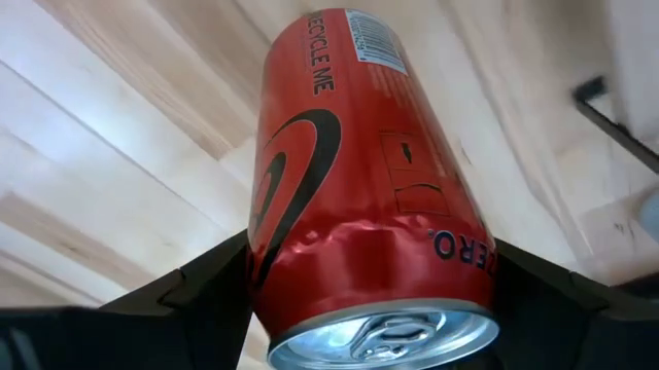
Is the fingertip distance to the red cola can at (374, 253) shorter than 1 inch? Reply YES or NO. NO
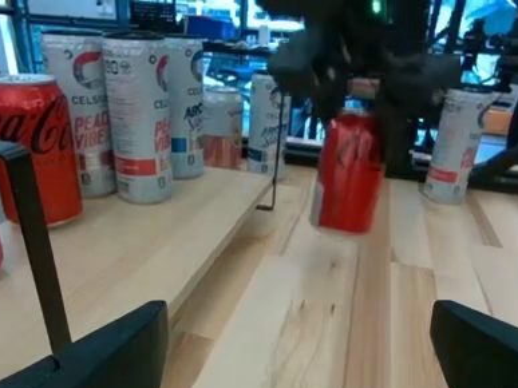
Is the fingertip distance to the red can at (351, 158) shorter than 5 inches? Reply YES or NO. NO
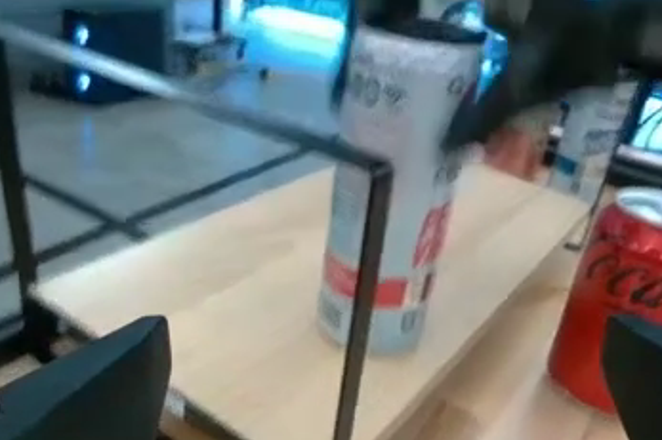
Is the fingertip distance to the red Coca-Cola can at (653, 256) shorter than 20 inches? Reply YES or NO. YES
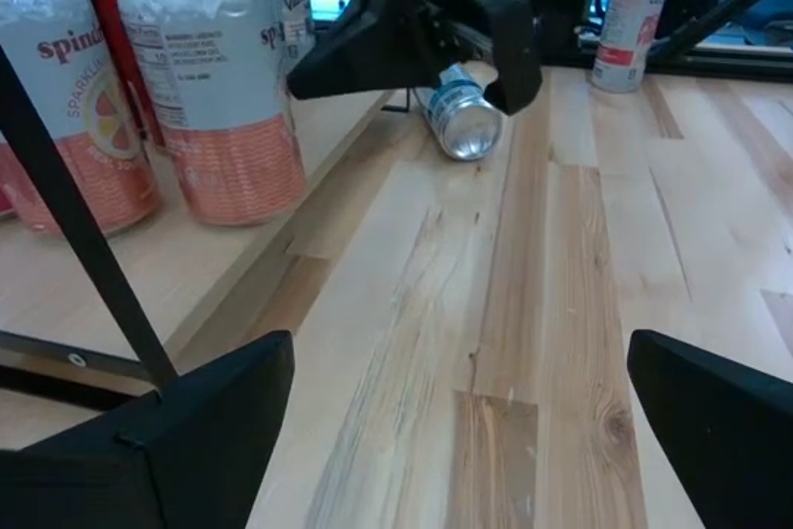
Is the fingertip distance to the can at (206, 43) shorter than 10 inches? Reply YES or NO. YES
